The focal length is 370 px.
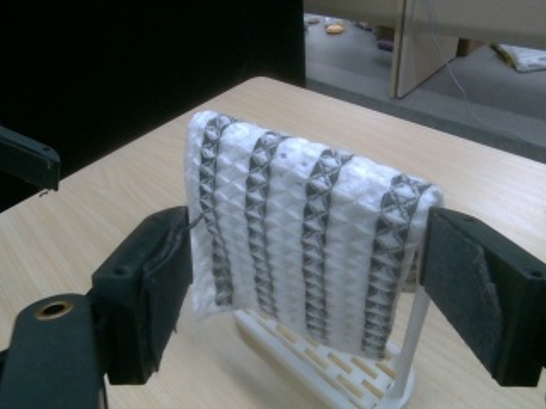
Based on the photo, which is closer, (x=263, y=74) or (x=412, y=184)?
(x=412, y=184)

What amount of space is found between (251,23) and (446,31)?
77.9cm

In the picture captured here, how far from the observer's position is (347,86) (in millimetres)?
1931

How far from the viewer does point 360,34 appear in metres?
2.408

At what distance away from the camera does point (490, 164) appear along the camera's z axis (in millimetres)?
440

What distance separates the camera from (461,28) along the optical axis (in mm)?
1434

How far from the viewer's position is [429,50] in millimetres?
1734

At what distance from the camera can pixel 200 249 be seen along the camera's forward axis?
0.782 ft

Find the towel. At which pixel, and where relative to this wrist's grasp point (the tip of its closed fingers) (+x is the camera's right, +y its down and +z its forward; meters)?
[304,196], offset (0.006, -0.010, 0.057)

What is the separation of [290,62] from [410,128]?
1.083 metres

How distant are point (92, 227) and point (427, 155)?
1.384 feet

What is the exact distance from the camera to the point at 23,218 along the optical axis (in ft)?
1.561

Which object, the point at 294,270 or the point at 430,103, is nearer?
the point at 294,270

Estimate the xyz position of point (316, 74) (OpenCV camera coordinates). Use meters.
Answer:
(0.244, -0.735, 2.083)

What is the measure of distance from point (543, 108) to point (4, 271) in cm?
193.0

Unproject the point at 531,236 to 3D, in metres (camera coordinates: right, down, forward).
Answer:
(0.250, 0.031, 0.357)

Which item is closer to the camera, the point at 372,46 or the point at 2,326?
the point at 2,326

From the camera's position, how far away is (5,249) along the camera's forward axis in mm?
437
